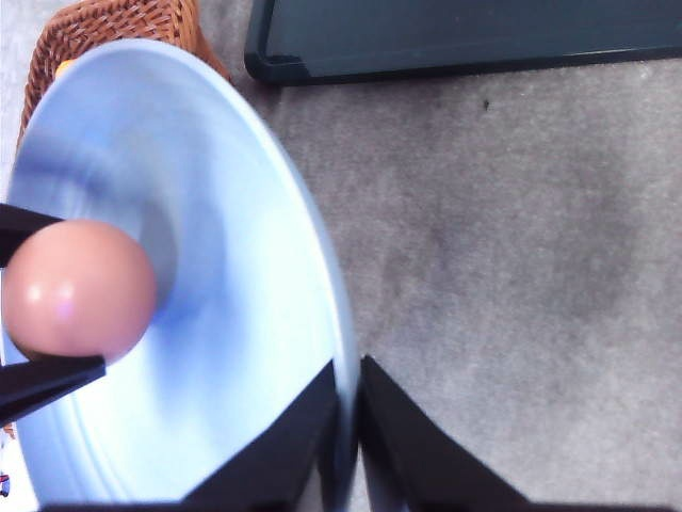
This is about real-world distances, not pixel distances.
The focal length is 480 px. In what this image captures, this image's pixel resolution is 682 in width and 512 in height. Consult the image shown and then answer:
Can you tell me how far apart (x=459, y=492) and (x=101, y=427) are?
0.169 metres

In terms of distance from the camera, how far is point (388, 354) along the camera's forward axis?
9.09 inches

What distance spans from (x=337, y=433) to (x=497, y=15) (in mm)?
197

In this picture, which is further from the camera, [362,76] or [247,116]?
[362,76]

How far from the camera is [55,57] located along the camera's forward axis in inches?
13.36

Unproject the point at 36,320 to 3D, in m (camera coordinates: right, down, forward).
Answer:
(-0.094, 0.020, 0.146)

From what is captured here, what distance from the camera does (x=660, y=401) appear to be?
0.167m

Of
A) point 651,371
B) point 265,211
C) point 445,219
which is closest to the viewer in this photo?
point 265,211

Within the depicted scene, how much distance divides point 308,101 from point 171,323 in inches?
6.29

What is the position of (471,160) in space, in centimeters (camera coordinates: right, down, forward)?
(5.5, -4.3, 21.8)

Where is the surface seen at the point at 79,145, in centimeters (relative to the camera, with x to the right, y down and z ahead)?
(-10.0, -4.0, 17.8)

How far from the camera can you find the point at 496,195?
0.210 meters

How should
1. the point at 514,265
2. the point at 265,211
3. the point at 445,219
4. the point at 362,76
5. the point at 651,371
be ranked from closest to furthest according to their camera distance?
the point at 265,211 → the point at 651,371 → the point at 514,265 → the point at 445,219 → the point at 362,76

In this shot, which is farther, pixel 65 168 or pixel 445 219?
pixel 445 219

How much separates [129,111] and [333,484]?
0.442 ft

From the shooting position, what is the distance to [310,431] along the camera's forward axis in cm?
8.3

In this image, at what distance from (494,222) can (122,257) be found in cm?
14.7

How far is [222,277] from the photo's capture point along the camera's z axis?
160mm

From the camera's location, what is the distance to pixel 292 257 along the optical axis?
134 millimetres

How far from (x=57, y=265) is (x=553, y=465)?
18.7 centimetres

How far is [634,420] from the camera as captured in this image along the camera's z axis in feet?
0.559

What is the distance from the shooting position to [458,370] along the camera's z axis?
0.210 metres
